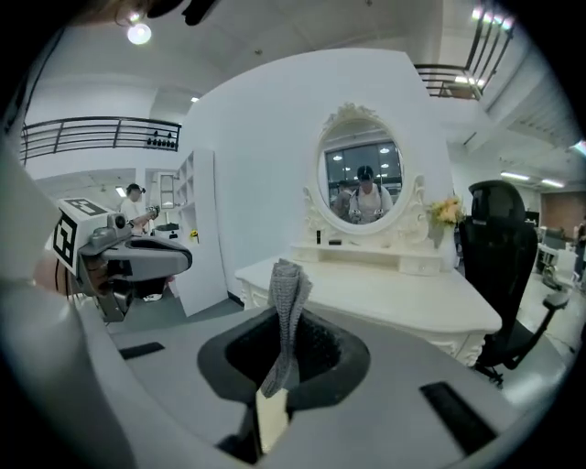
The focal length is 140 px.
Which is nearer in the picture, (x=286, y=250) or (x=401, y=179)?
(x=401, y=179)

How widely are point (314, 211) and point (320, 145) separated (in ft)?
1.287

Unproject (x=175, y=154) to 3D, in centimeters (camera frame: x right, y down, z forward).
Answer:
(-241.9, -171.0, 210.3)

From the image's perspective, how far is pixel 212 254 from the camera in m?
1.498

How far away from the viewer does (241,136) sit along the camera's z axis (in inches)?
42.49

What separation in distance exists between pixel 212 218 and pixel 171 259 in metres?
1.580

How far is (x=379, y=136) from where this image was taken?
54.6 cm

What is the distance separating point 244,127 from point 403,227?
57.18 inches

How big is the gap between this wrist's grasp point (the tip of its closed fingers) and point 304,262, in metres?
0.616

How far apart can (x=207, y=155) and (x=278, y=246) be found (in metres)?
1.404

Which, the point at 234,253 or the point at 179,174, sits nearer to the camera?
the point at 234,253

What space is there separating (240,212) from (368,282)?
1.145 meters

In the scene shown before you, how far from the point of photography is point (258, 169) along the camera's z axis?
1015mm

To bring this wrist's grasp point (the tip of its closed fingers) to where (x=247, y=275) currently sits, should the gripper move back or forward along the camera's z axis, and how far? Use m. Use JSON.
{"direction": "forward", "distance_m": 0.482}

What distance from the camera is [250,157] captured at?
1047 mm

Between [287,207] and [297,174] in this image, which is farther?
[287,207]

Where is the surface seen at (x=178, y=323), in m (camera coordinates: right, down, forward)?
(-1.218, 0.931, 1.079)

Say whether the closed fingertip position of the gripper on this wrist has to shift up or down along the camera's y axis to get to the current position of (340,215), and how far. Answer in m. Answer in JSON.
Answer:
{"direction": "up", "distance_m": 0.169}

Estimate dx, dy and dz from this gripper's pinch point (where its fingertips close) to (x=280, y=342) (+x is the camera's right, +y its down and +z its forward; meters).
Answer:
(-0.002, 0.029, -0.015)

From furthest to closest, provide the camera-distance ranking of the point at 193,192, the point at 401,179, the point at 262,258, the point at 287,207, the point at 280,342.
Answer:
the point at 193,192 → the point at 262,258 → the point at 287,207 → the point at 401,179 → the point at 280,342

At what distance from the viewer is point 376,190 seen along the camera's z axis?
0.614 m

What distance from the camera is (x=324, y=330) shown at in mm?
69

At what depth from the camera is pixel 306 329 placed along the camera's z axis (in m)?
0.082

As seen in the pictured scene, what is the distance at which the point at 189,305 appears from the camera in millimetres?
1243

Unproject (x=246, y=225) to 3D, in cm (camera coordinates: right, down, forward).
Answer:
(-40.3, -9.7, 119.4)

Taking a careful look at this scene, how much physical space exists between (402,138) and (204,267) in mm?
1975

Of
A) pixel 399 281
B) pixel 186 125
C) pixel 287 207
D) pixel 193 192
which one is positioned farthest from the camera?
pixel 186 125
